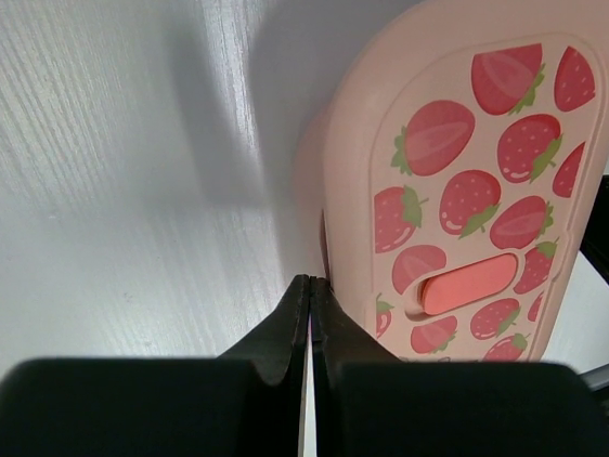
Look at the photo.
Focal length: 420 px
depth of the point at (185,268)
17.2 centimetres
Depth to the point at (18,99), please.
12.6 centimetres
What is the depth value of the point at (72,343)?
17.4 centimetres
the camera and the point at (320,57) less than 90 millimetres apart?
no
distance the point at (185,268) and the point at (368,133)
10.1 centimetres
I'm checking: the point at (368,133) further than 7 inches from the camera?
no
